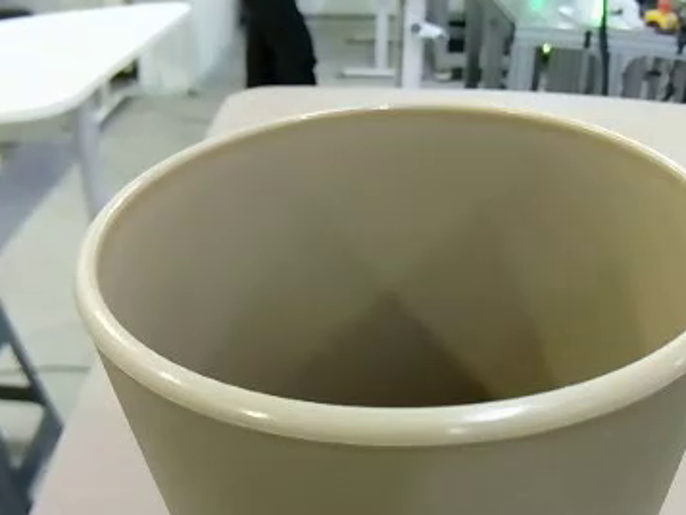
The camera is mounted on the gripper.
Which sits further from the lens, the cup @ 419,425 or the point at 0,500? The more distant is the point at 0,500.
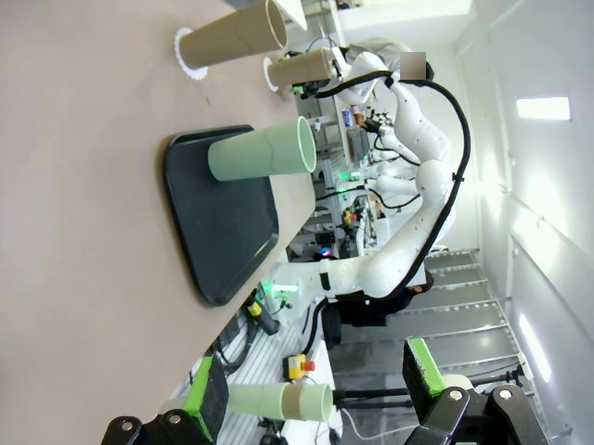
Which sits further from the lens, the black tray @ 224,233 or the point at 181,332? The more distant is the black tray @ 224,233.
